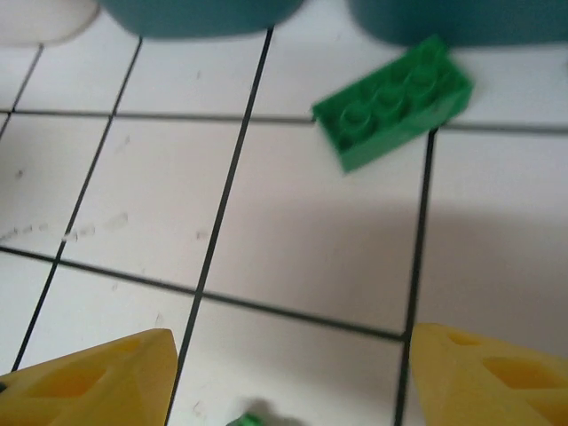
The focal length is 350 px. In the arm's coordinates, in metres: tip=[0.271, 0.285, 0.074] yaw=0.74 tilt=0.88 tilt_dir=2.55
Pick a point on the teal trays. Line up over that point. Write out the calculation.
Teal trays: at (195, 18)
Spot straight below the gripper: (333, 349)
Error right in the image: about -0.062 m
Error up in the image: about 0.183 m
Image right, in the arm's axes = (cos(yaw), sin(yaw)) = (cos(0.74), sin(0.74)) = (0.738, 0.674)
Image up, in the arm's axes = (-sin(yaw), cos(yaw)) = (-0.674, 0.738)
Move = error right * image right + error up * image up = -0.062 * (0.738, 0.674) + 0.183 * (-0.674, 0.738) = (-0.169, 0.093) m
Goal = tip + move = (0.271, 0.285) + (-0.169, 0.093) = (0.102, 0.378) m
Distance to move = sqrt((-0.169)^2 + 0.093^2) = 0.193 m
Lined up before the move (within 0.02 m)? 0.193 >= 0.02, so no
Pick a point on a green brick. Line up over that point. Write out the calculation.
Green brick: at (394, 102)
Spot straight below the gripper: (333, 349)
Error right in the image: about 0.039 m
Error up in the image: about 0.102 m
Image right, in the arm's axes = (cos(yaw), sin(yaw)) = (cos(0.74), sin(0.74)) = (0.738, 0.674)
Image up, in the arm's axes = (-sin(yaw), cos(yaw)) = (-0.674, 0.738)
Move = error right * image right + error up * image up = 0.039 * (0.738, 0.674) + 0.102 * (-0.674, 0.738) = (-0.040, 0.102) m
Goal = tip + move = (0.271, 0.285) + (-0.040, 0.102) = (0.231, 0.387) m
Distance to move = sqrt((-0.040)^2 + 0.102^2) = 0.110 m
Lined up before the move (within 0.02 m)? 0.110 >= 0.02, so no
